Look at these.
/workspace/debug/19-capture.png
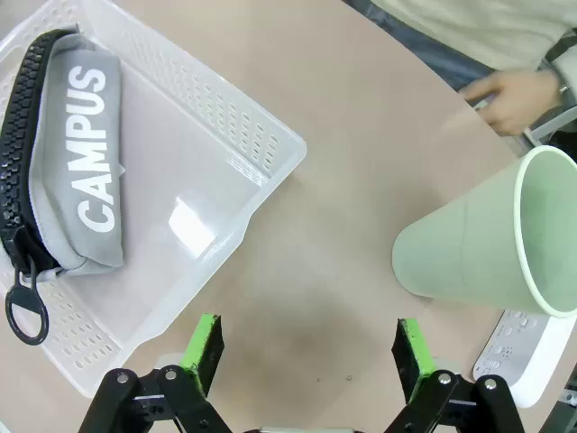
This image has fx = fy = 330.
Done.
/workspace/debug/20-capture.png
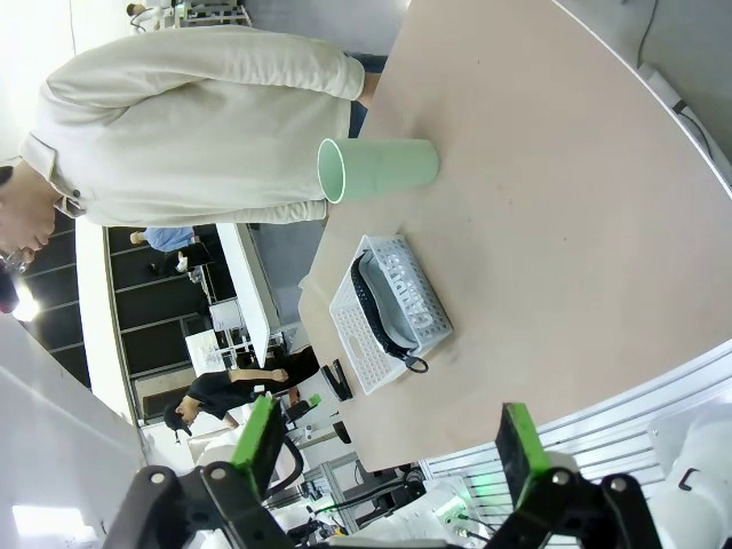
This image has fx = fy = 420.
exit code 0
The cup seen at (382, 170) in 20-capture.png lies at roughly 49 centimetres from the camera.
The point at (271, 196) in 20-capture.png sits 83 centimetres from the camera.
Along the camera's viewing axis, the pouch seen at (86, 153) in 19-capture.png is 23 centimetres out.
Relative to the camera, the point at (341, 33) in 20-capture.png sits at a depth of 243 centimetres.
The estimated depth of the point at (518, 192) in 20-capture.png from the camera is 45 centimetres.
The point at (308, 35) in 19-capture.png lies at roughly 29 centimetres from the camera.
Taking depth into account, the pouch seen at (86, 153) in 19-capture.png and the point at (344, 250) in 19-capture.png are 22 centimetres apart.
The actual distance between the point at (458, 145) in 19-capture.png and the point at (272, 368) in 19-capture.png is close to 25 centimetres.
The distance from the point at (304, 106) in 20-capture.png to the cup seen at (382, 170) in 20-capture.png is 34 centimetres.
